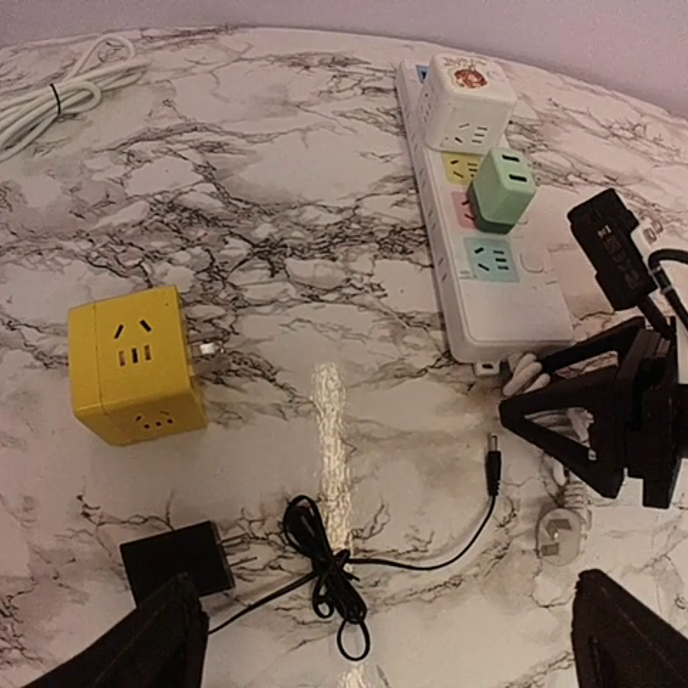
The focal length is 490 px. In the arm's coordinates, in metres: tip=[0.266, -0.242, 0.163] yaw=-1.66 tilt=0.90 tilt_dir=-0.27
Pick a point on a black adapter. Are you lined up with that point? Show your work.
Black adapter: at (177, 559)
Spot straight below the gripper: (327, 585)
Offset right in the picture ≈ -0.073 m
Offset up in the picture ≈ 0.009 m
Picture right, in the arm's axes = (cos(yaw), sin(yaw)) = (cos(-1.66), sin(-1.66)) = (-0.089, -0.996)
Picture up, in the arm's axes = (-sin(yaw), cos(yaw)) = (0.996, -0.089)
Move = offset right · picture right + offset up · picture up = -0.073 · (-0.089, -0.996) + 0.009 · (0.996, -0.089) = (0.015, 0.072) m
Goal = tip + move = (0.266, -0.242) + (0.015, 0.072) = (0.281, -0.170) m
Distance to move = √(0.015² + 0.072²) = 0.074 m
Lined up (within 0.02 m)? 0.074 ≥ 0.02, so no
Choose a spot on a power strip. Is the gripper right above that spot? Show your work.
Power strip: at (496, 308)
Spot straight below the gripper: (327, 585)
Offset right in the picture ≈ 0.097 m
Offset up in the picture ≈ 0.157 m
Picture right, in the arm's axes = (cos(yaw), sin(yaw)) = (cos(-1.66), sin(-1.66)) = (-0.089, -0.996)
Picture up, in the arm's axes = (-sin(yaw), cos(yaw)) = (0.996, -0.089)
Move = offset right · picture right + offset up · picture up = 0.097 · (-0.089, -0.996) + 0.157 · (0.996, -0.089) = (0.148, -0.111) m
Goal = tip + move = (0.266, -0.242) + (0.148, -0.111) = (0.414, -0.353) m
Distance to move = √(0.148² + (-0.111)²) = 0.185 m
Lined up (within 0.02 m)? 0.185 ≥ 0.02, so no
